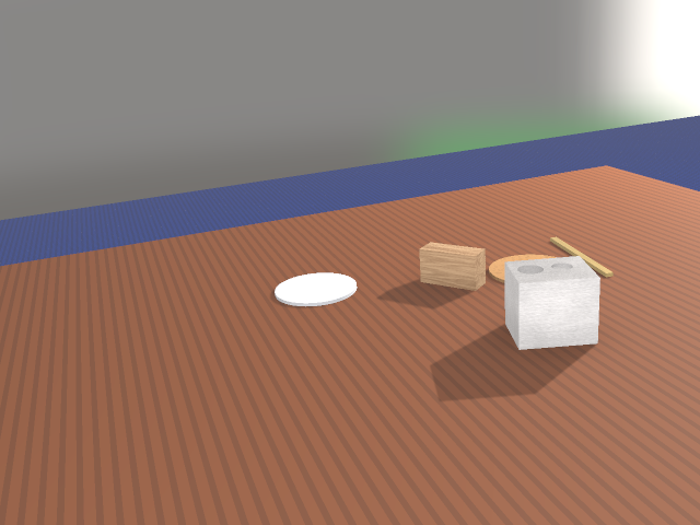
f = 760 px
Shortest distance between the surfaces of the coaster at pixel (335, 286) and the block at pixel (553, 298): 19.3 cm
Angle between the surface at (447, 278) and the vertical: 0 degrees
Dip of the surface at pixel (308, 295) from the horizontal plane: 0 degrees
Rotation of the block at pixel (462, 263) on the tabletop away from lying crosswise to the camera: 34 degrees
